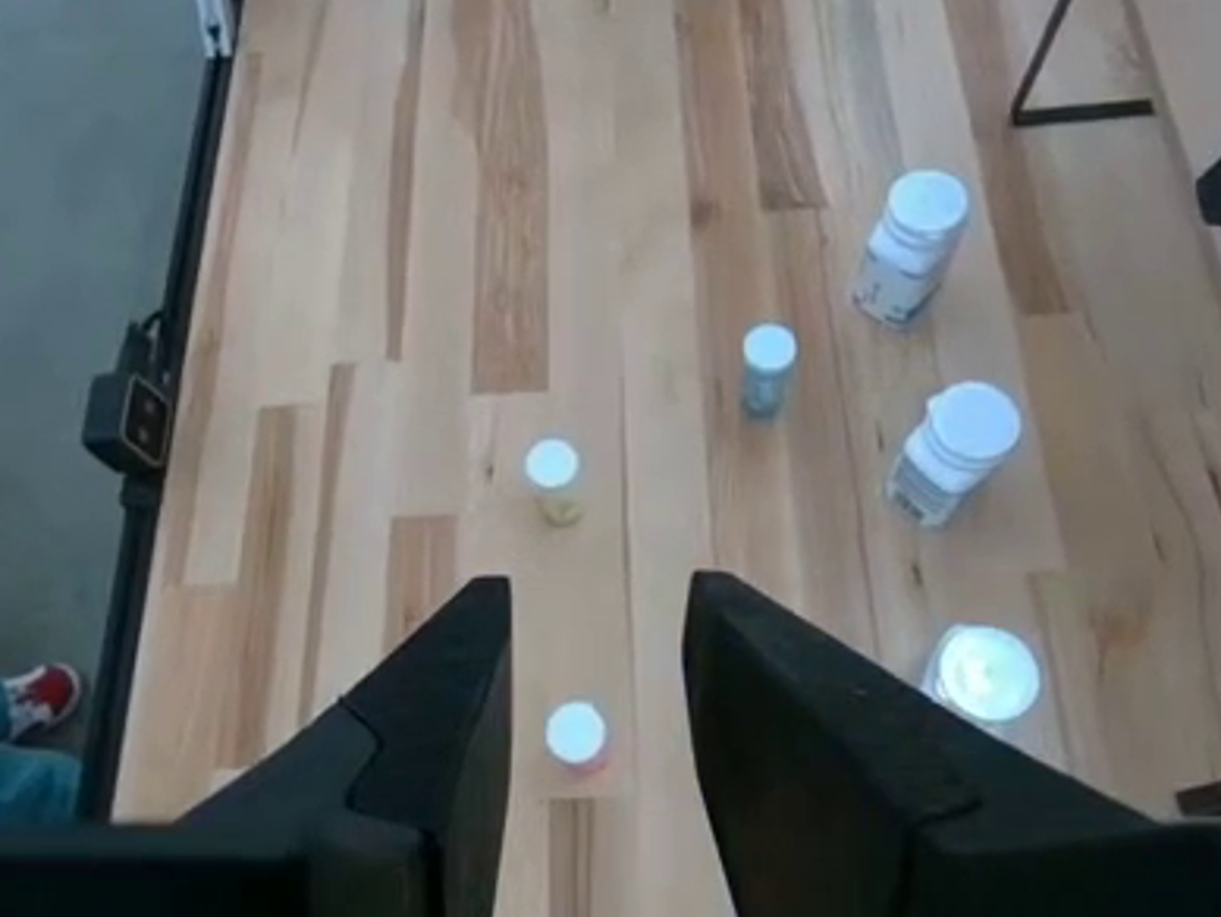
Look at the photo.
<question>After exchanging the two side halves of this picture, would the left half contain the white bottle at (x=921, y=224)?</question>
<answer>yes</answer>
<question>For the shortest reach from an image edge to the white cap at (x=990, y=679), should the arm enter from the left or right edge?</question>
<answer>right</answer>
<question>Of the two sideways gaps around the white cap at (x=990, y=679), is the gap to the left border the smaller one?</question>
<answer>no</answer>
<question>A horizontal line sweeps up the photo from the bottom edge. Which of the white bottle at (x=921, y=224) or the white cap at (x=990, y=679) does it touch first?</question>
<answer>the white cap</answer>
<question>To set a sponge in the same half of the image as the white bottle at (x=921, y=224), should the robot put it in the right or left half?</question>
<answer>right</answer>
